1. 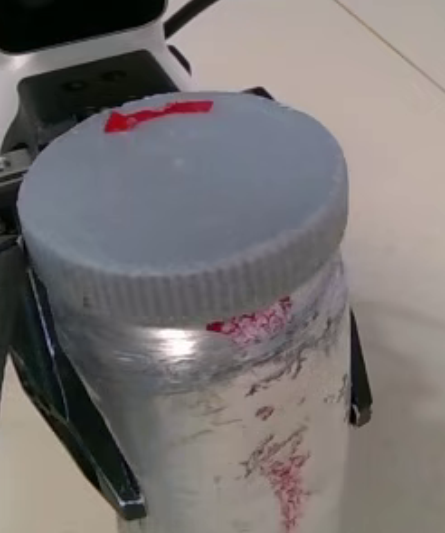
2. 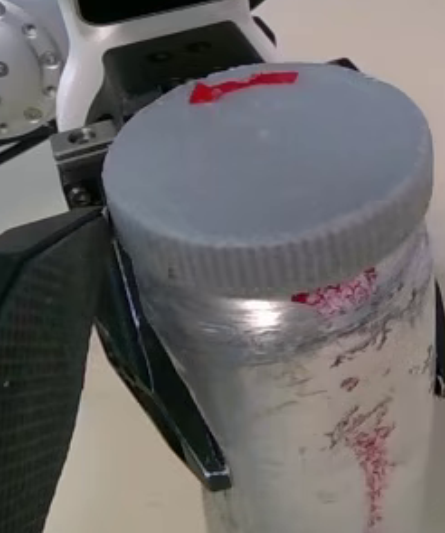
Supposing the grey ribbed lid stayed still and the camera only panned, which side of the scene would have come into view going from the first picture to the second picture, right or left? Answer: left
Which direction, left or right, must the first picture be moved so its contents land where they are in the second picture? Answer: right
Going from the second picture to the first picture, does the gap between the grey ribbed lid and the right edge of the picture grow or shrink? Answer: grow
